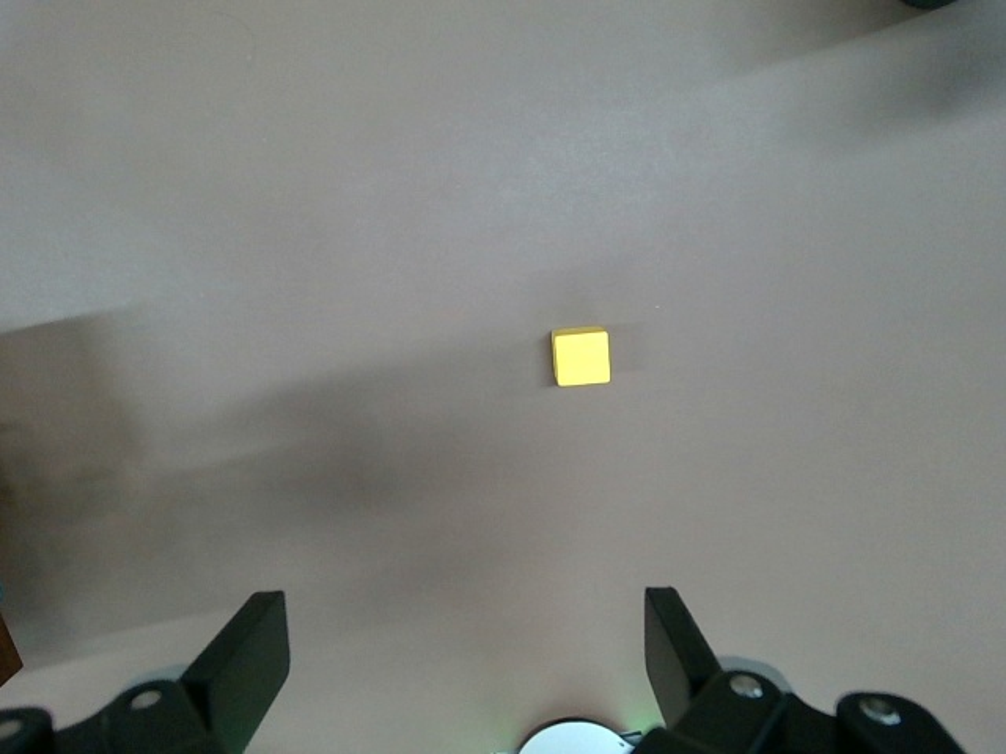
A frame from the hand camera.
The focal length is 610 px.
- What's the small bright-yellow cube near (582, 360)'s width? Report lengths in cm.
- ~5.2 cm
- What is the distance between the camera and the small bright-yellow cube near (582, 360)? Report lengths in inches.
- ~22.7 in
